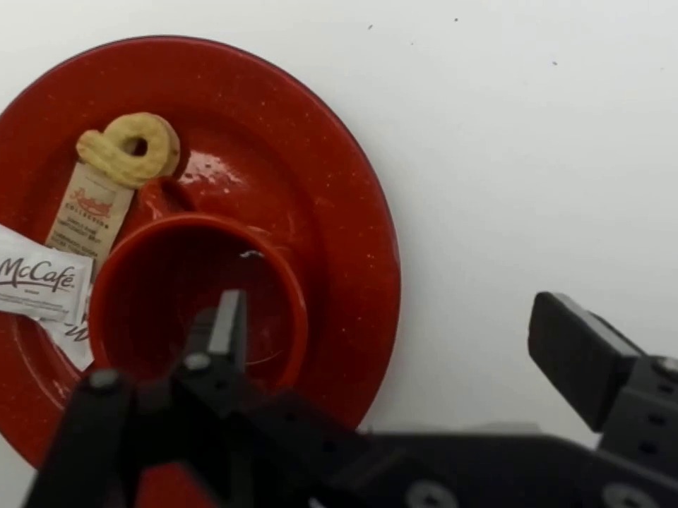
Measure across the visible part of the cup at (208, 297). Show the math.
Actual size ≈ 8.8 cm
Endpoints: (105, 262), (307, 332)
Size in pixels = √((307 - 105)² + (332 - 262)²) = 214 px
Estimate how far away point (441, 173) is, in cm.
26.1
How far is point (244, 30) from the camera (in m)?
0.278
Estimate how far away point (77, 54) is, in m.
0.279
